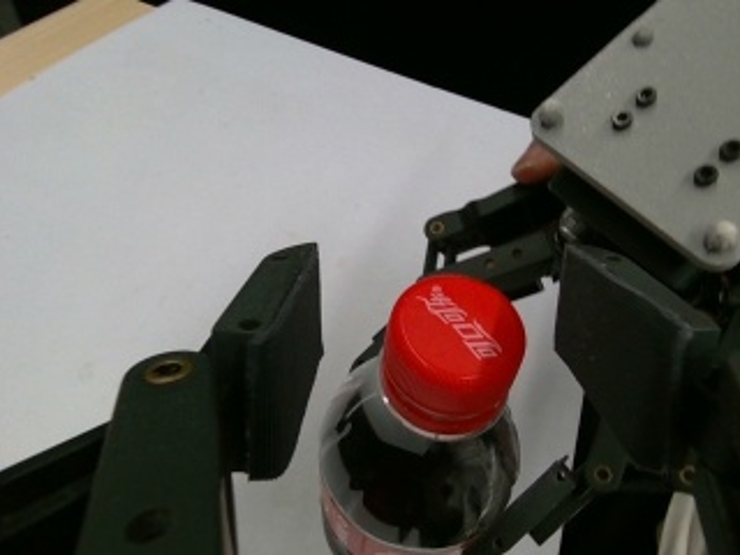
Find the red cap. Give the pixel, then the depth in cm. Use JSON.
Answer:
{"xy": [452, 352], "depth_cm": 11.3}

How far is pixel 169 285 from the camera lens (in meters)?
0.328

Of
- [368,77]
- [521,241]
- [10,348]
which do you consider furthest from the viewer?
[368,77]

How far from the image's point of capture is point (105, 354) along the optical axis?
0.973 feet

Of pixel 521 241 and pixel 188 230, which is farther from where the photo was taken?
pixel 188 230

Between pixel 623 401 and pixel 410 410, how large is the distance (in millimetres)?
55

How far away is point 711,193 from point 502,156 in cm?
35.7

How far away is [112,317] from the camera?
311mm

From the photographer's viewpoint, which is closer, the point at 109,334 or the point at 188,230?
the point at 109,334

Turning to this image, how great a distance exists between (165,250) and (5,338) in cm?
9.9

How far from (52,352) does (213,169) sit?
0.169m

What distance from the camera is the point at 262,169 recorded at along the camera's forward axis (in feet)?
1.309

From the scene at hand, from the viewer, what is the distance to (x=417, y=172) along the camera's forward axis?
0.419 m

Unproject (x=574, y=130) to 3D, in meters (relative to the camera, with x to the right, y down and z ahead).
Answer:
(0.050, -0.036, 0.118)

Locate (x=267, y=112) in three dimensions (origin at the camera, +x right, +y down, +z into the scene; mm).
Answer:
(-88, -143, 441)

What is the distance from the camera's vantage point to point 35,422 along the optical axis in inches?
10.68

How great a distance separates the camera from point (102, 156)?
38.7cm

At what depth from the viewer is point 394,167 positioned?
0.419 metres
